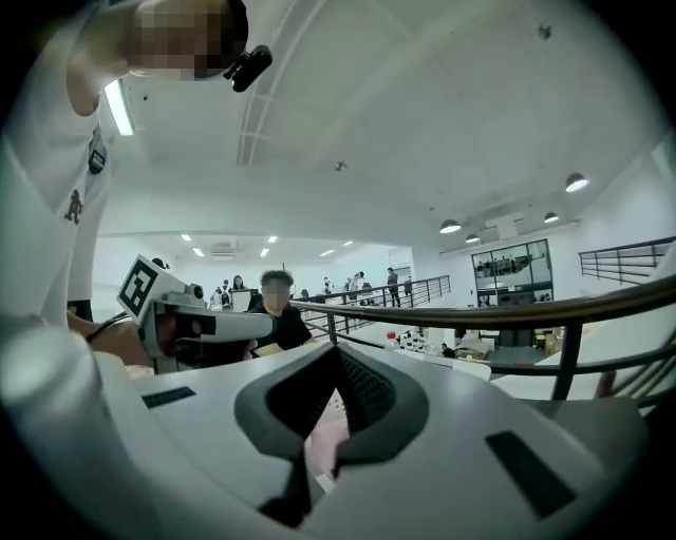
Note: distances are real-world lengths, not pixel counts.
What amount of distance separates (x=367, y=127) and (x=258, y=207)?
6.947 feet

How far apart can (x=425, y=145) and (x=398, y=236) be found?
7.776 feet

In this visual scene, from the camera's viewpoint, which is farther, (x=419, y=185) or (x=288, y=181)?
(x=419, y=185)

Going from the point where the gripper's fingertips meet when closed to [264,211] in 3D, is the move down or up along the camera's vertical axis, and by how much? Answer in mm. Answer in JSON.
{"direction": "up", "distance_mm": 919}

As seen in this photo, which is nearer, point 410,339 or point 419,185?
point 419,185

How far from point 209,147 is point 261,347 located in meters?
2.844

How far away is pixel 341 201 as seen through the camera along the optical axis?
10.390 feet

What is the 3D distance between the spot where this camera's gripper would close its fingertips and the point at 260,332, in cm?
8.7

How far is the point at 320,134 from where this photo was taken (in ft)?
6.679

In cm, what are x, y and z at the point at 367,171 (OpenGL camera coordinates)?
(56.3, 190.1, -292.1)

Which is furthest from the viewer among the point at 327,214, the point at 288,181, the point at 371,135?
the point at 327,214

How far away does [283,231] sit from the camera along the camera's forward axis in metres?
2.529

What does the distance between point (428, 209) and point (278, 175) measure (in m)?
4.003

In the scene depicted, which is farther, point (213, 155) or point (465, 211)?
point (465, 211)

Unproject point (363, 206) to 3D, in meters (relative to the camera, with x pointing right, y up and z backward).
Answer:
(0.563, 1.345, -3.483)

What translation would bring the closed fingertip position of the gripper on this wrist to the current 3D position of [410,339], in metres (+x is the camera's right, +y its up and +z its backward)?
(2.094, -2.143, -4.064)

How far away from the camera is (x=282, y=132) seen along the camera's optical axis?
189.9 centimetres

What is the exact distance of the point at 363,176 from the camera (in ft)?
10.069

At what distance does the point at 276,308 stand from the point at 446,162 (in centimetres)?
374.2

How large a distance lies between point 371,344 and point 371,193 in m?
3.559

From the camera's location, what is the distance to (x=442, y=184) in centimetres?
305.7

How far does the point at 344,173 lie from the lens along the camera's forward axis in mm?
2976

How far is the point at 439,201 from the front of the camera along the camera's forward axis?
12.222 feet

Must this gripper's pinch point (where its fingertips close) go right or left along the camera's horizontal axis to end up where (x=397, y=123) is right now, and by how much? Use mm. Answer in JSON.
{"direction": "right", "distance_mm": 893}

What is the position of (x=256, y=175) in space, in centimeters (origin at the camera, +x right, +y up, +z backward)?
(-139.6, 149.8, -227.2)

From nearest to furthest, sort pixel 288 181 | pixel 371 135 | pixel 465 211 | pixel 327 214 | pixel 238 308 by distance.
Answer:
pixel 238 308, pixel 371 135, pixel 288 181, pixel 327 214, pixel 465 211

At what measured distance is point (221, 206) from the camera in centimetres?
198.5
